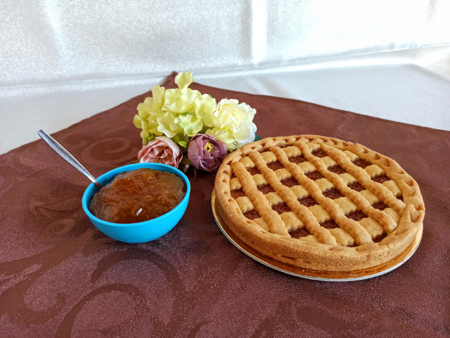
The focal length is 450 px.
Q: How wide does the blue bowl seen at (141, 227) measure? Report lengths in mm.
A: 115 mm
Q: What's the camera depth reading for the golden baked crust seen at (318, 201)? Report lengths in mm.
A: 541 mm
Q: how wide would u say the bouquet of flowers seen at (191, 126) is
Report lengths in mm.
A: 168 mm
Q: Which is further into the scene, the blue bowl seen at (141, 227) or the bouquet of flowers seen at (191, 126)?
A: The bouquet of flowers
Q: In the real world, how wide is the pastry strip seen at (259, 201)? Report lengths in mm.
A: 17 mm
Q: Distance of the pastry strip seen at (259, 201) from the lens? Report lengths in mm.
A: 542 mm
Q: Find the distance between the metal spoon seen at (67, 156) and the camera. Report lengths in mm.
A: 565 mm
